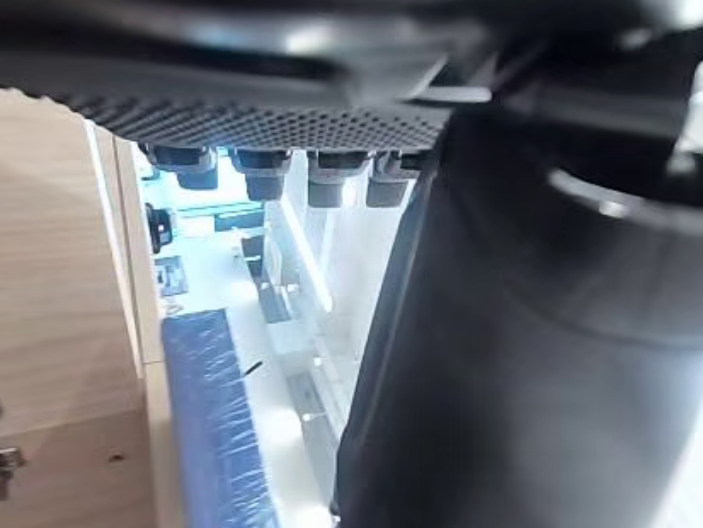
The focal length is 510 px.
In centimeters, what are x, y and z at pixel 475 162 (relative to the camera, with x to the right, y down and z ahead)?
(1.2, -1.0, 4.9)

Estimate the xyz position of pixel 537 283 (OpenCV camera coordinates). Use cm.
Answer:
(1.6, 0.2, 4.5)

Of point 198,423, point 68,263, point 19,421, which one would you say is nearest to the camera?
point 198,423

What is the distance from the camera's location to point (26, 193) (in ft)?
0.77

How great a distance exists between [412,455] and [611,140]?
0.04 metres

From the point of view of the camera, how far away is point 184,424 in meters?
0.22

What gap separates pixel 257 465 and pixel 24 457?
22.0 centimetres

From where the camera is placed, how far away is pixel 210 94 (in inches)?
1.85

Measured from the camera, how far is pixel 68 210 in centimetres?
24.5

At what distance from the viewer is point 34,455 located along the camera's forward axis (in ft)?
1.08

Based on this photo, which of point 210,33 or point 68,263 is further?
point 68,263

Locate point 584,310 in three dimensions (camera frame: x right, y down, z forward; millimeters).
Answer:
(19, 4, 44)

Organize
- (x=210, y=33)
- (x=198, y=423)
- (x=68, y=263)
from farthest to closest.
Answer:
(x=68, y=263) > (x=198, y=423) > (x=210, y=33)

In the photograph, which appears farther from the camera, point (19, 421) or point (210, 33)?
point (19, 421)

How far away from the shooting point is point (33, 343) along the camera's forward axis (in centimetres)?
27.7

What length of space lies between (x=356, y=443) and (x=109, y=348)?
0.28 m

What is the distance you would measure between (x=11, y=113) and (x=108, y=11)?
222 mm

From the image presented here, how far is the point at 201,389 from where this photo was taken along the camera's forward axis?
230mm

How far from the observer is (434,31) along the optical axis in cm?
4.4

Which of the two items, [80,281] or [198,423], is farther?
[80,281]

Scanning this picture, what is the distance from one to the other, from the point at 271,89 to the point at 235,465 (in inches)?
7.72

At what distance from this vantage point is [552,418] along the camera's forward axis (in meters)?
0.05

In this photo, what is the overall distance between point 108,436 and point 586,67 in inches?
15.02
